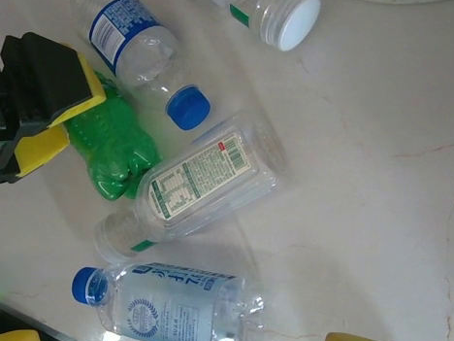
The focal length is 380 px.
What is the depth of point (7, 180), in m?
0.321
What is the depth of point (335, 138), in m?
0.266
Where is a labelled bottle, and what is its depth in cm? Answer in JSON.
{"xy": [194, 312], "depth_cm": 25.5}
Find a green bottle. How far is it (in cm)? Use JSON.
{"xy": [118, 152], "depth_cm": 29.6}
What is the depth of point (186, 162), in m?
0.258
